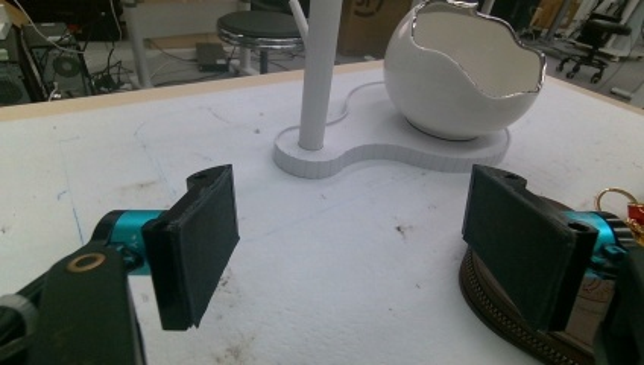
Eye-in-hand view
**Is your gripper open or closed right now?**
Open

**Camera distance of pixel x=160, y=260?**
2.7 in

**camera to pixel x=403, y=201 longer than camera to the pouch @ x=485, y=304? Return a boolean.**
true

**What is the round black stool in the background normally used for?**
It is normally used for sitting on.

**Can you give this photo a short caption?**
Robot gripper over a cluttered white tabletop

